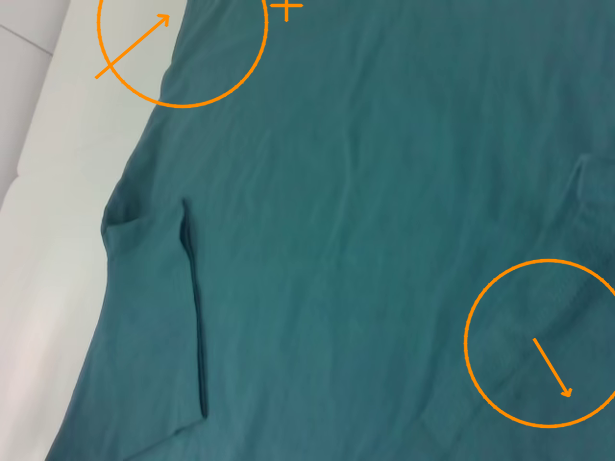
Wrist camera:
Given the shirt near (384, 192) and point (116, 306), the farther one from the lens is point (116, 306).
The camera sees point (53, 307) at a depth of 57.8 cm.
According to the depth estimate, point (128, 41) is 68.2 cm from the camera.
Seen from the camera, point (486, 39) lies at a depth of 32.2 cm.
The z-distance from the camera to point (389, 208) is 32.8 cm.
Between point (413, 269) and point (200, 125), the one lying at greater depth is point (200, 125).
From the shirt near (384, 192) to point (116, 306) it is 26.5 cm.
